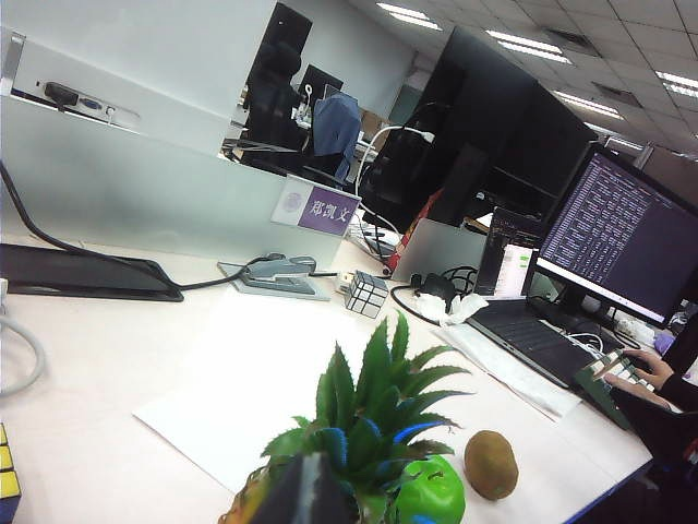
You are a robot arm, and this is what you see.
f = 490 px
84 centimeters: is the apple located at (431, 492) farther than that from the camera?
no
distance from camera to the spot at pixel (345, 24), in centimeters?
The camera is 548.4 centimeters from the spot at pixel (345, 24).
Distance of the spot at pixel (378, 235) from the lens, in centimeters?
Roughly 135.9 centimeters.
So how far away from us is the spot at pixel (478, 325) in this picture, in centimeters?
The spot at pixel (478, 325) sits about 104.0 centimeters away.
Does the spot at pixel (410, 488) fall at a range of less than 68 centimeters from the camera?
yes
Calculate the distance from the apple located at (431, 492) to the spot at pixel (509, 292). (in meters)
Around 0.822 meters.
